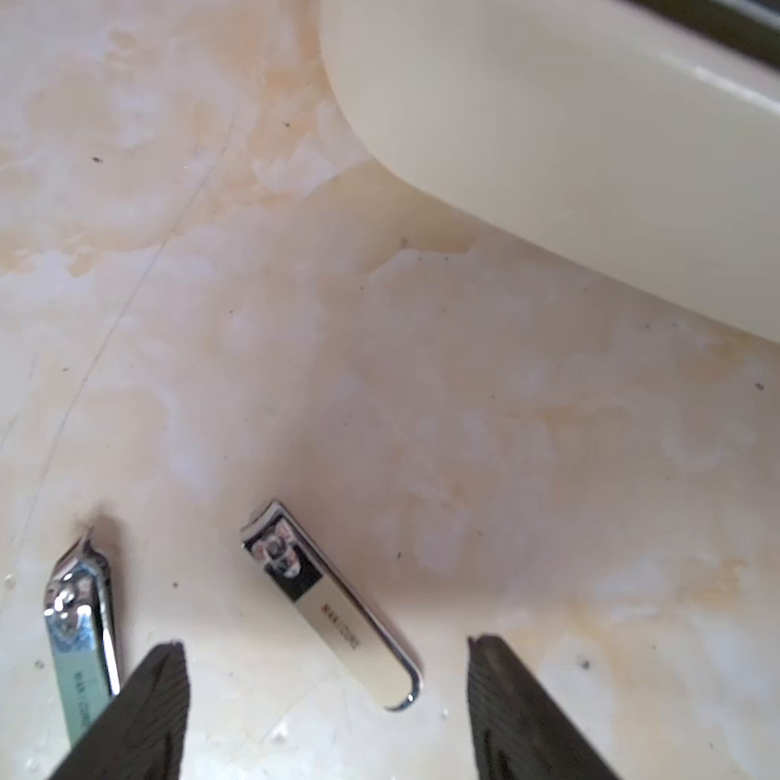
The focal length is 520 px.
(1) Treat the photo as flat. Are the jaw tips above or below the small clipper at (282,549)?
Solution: Below
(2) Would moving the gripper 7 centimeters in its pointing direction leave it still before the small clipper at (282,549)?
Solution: No
